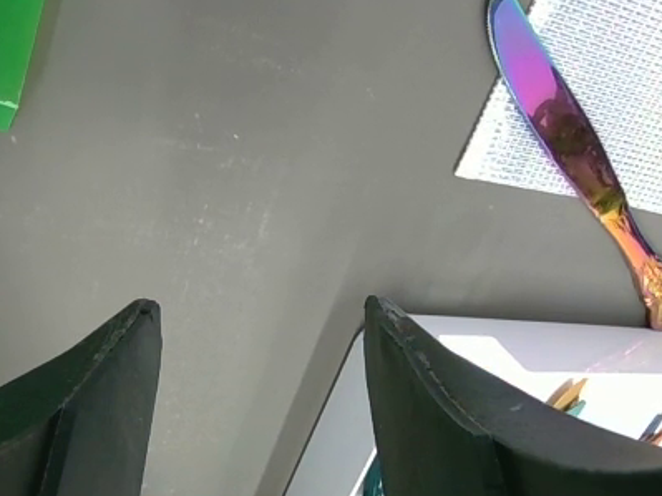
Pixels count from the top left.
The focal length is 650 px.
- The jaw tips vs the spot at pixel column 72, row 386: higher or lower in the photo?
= higher
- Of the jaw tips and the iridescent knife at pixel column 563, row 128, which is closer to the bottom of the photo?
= the jaw tips
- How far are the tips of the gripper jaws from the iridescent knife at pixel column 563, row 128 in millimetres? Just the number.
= 154
